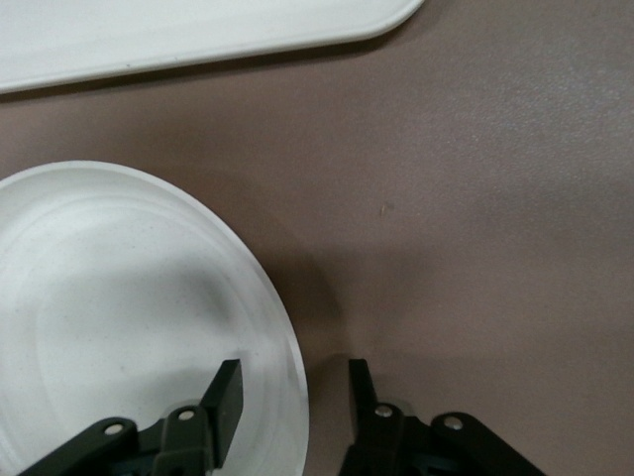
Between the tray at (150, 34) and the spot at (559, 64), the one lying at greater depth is the tray at (150, 34).
